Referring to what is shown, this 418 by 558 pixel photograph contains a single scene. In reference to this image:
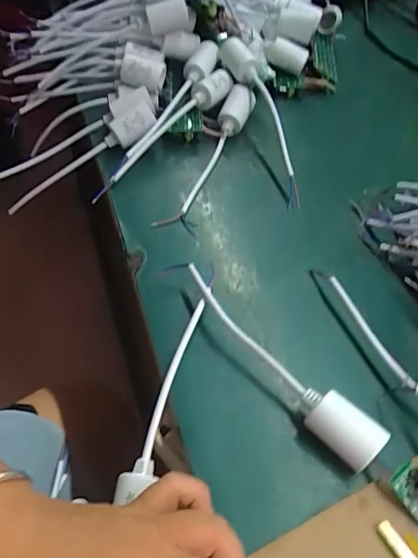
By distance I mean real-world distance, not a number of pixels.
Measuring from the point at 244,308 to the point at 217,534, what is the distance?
0.174 metres

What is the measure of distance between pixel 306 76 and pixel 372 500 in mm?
479

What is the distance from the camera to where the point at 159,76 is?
51.4 centimetres

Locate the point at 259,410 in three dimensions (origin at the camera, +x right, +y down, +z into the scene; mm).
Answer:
(33, 87, 306)

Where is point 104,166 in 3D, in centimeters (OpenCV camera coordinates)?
(-10.8, -11.5, 48.5)

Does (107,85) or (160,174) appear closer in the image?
(160,174)

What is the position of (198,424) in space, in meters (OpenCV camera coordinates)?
(-0.007, 0.093, 0.291)

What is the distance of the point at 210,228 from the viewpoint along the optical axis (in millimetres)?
423

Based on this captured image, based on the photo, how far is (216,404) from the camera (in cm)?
30.6

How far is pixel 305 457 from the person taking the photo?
0.288 meters

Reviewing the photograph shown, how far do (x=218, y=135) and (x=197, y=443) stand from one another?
1.102 ft

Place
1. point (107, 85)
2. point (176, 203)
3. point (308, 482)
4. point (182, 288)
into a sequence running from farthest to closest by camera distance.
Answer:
point (107, 85)
point (176, 203)
point (182, 288)
point (308, 482)

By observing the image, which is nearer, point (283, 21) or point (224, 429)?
point (224, 429)

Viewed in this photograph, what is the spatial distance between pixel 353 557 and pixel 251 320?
0.163 metres

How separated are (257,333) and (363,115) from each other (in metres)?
0.345

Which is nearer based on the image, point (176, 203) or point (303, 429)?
point (303, 429)

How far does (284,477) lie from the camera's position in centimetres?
27.6

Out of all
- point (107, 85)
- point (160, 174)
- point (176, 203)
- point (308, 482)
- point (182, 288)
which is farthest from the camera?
point (107, 85)

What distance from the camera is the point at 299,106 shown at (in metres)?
0.579

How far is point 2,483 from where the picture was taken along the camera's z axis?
0.726ft

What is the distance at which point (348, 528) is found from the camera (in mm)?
254

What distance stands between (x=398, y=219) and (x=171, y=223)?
19.2 centimetres

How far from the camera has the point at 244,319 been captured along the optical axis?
345 mm
